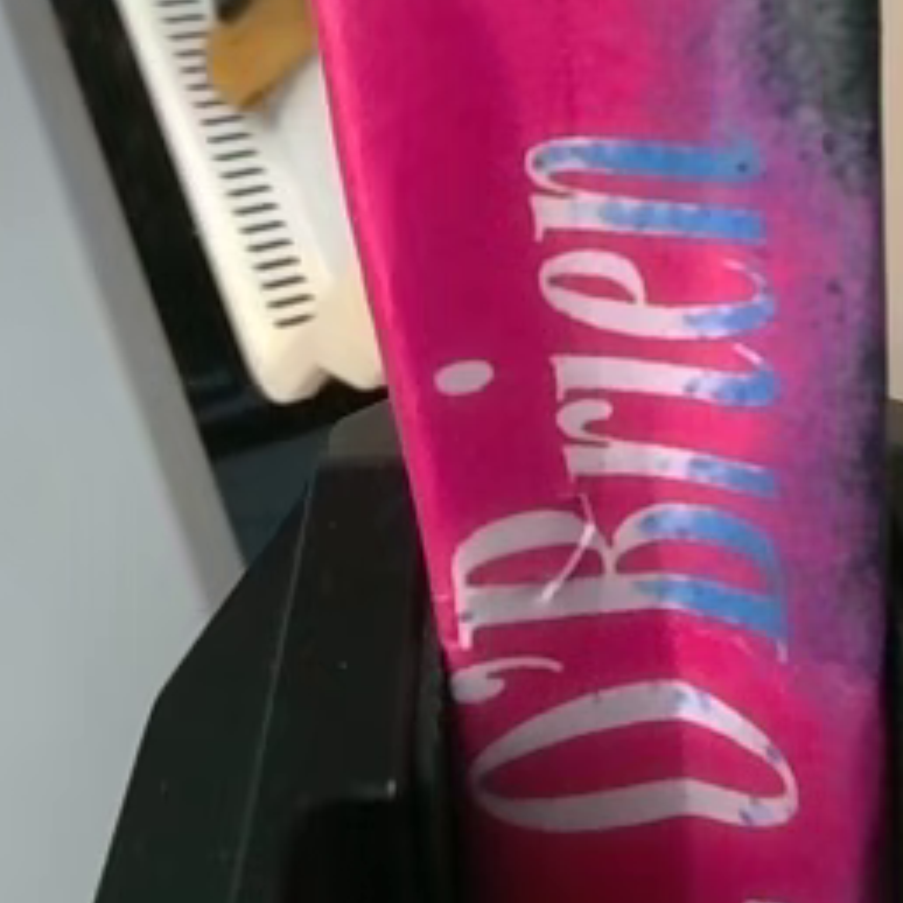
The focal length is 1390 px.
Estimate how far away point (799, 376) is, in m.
0.062
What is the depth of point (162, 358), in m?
0.758
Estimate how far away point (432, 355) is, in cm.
6.2
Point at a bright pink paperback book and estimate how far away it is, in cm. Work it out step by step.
Location: (610, 190)
Endpoints: (372, 302), (879, 289)
Span in pixels = √((879 − 372)² + (302 − 289)²) = 507 px
True span ≈ 2.3 cm
Distance = focal length × true span / span in pixels = 1390 × 2.3 / 507 = 6.3 cm
